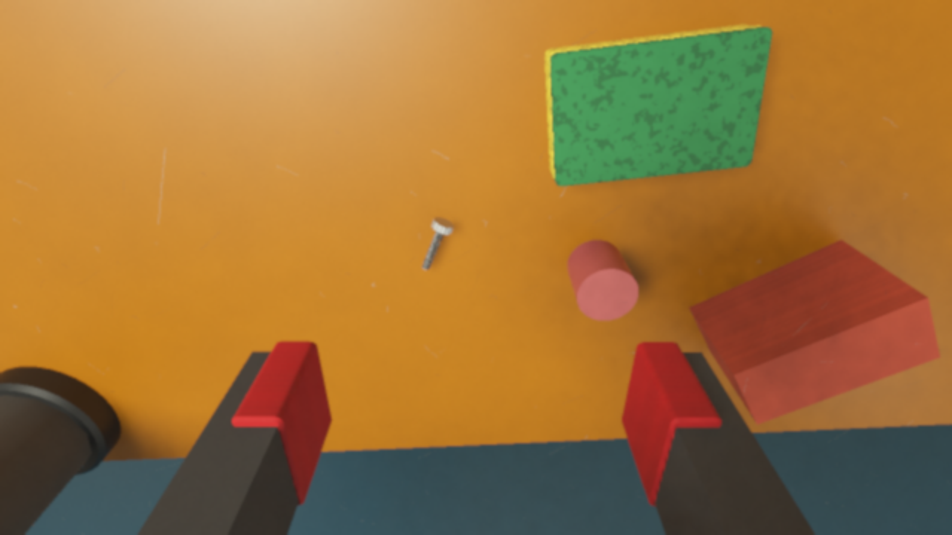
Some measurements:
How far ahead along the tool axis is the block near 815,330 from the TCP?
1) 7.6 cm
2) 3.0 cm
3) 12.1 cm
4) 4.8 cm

3) 12.1 cm

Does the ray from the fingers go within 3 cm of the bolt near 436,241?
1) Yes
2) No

2) No

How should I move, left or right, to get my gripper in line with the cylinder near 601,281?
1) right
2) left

1) right

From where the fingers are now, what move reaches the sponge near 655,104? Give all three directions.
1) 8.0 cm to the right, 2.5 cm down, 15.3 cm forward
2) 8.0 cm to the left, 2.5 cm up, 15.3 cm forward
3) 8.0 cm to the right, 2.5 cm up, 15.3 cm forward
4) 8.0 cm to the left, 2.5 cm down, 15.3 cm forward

3) 8.0 cm to the right, 2.5 cm up, 15.3 cm forward

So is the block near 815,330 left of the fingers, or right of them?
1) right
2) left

1) right

